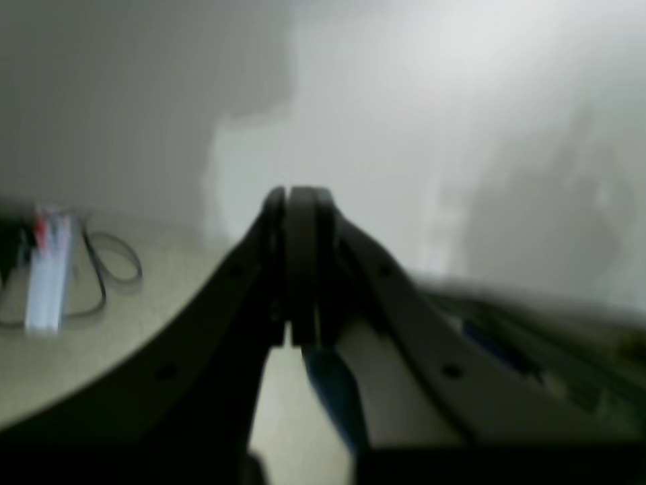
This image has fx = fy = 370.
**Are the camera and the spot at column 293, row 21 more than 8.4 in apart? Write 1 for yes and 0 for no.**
0

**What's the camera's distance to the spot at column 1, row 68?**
13.1 cm.

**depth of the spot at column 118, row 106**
14.6 cm.

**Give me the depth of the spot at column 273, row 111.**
16.8 cm.

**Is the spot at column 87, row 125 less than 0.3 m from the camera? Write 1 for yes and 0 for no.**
1

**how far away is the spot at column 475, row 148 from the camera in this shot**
21.4 cm.

